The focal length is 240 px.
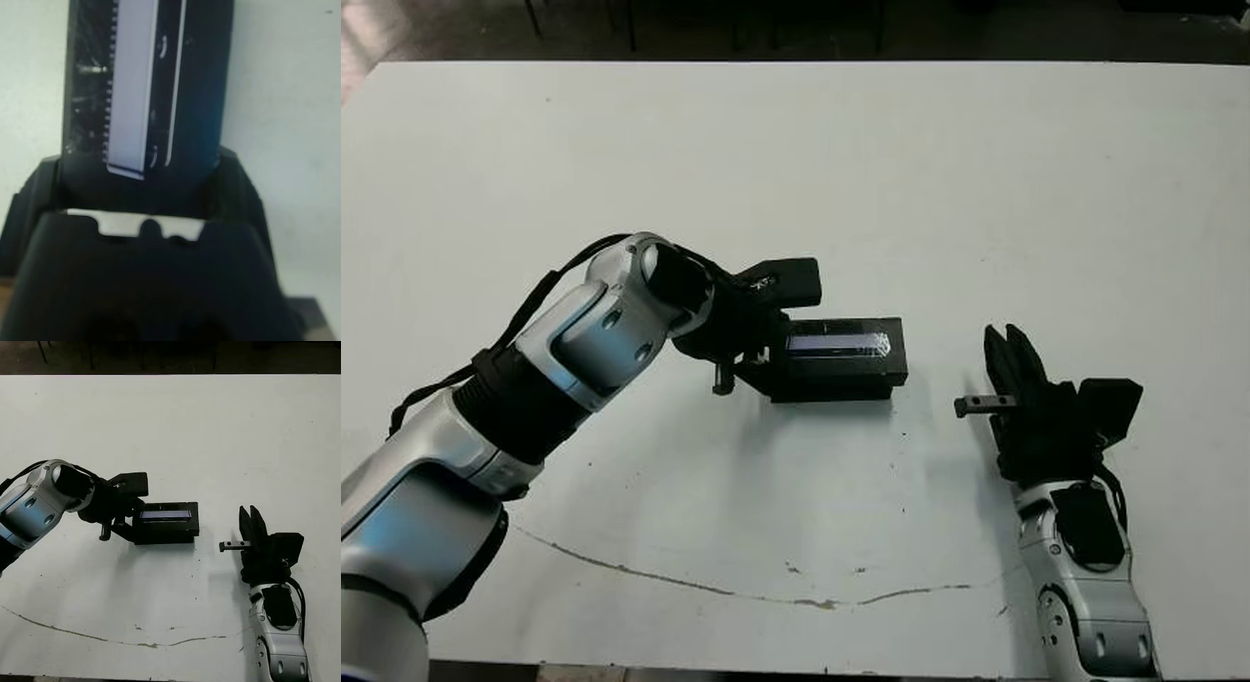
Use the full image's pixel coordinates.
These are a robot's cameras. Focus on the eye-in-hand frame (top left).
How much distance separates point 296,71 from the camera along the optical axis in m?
0.124

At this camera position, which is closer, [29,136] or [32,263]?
[32,263]

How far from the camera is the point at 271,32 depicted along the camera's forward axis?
123 millimetres

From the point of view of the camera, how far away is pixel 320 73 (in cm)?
12.4

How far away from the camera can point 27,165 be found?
0.370 ft

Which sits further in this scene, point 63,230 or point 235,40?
point 235,40

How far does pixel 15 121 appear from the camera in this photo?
0.112 m

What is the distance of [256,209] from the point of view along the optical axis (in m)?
0.081

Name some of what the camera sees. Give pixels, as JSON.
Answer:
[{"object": "shiny silvery strip", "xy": [133, 68]}]

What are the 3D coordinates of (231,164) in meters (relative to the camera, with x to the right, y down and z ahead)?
(0.022, -0.002, 0.094)

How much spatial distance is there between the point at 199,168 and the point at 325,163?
71mm

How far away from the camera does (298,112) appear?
12.4 cm

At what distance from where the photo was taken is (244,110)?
12.3 cm

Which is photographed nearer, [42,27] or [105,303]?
[105,303]

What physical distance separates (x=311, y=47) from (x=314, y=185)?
0.064 m

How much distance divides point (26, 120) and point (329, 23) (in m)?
0.152

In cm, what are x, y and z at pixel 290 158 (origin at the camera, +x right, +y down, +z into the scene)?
(5.6, -0.6, 12.4)

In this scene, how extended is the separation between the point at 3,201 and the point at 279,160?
13.8 centimetres
